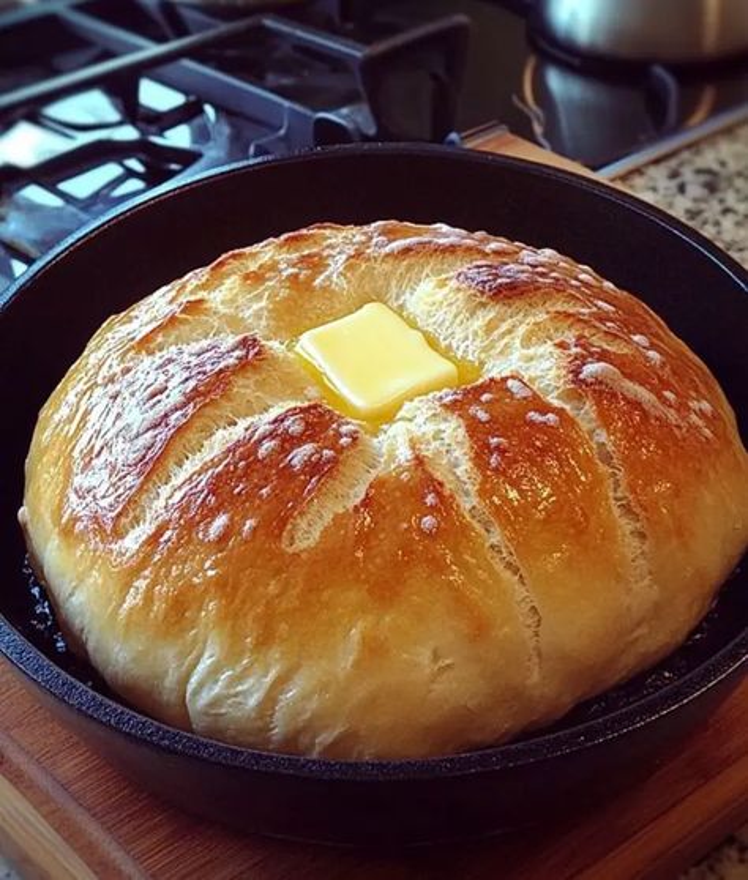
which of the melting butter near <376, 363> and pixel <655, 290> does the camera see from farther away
Pixel <655, 290>.
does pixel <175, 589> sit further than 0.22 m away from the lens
Yes.
